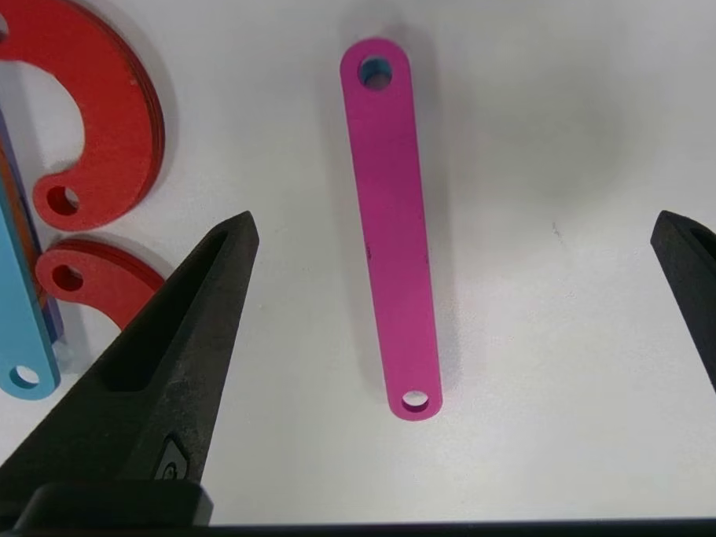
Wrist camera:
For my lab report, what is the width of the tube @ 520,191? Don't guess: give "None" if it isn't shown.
None
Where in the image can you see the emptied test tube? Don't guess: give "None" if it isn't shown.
None
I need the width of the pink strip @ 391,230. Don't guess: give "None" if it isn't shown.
around 20 millimeters
